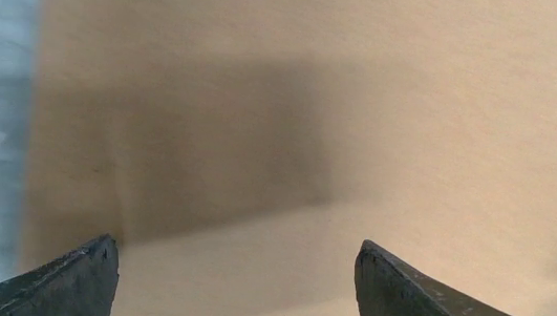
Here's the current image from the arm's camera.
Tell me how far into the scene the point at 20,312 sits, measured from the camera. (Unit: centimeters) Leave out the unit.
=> 8.4
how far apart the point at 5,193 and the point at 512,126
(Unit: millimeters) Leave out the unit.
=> 191
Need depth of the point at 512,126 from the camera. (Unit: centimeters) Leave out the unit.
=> 19.3
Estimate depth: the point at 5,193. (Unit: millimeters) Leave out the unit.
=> 133
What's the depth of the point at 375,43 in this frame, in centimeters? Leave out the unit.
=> 15.5
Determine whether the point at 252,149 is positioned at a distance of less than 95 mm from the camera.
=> no
